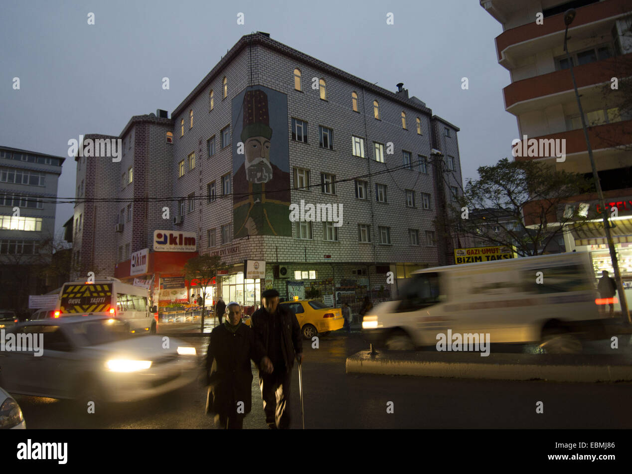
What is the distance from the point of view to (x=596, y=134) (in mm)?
16168

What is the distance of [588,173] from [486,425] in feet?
67.0

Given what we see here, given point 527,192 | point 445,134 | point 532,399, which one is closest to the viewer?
point 532,399

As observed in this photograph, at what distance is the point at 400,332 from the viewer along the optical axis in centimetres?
924

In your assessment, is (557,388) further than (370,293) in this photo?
No

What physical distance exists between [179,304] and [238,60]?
693 inches

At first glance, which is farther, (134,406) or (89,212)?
(89,212)

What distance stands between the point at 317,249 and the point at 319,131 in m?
8.38

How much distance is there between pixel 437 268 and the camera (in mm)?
9015

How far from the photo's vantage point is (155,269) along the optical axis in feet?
78.8

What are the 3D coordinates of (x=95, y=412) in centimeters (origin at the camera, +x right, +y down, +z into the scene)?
(-347, 277, 572)

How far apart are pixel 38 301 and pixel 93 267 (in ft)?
19.0

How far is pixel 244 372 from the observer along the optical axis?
12.7 feet

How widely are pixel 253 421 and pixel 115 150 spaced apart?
41985 mm

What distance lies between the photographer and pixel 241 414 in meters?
3.73

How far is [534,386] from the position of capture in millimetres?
6168

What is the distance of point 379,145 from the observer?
29.5 m

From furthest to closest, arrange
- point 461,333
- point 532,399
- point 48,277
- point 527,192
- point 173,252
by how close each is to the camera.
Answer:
1. point 48,277
2. point 173,252
3. point 527,192
4. point 461,333
5. point 532,399

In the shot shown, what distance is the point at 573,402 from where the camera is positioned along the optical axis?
17.0 ft

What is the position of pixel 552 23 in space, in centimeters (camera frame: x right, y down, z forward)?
(1295, -1173, 1987)

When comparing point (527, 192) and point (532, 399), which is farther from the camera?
point (527, 192)

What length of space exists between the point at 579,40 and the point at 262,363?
83.9 feet
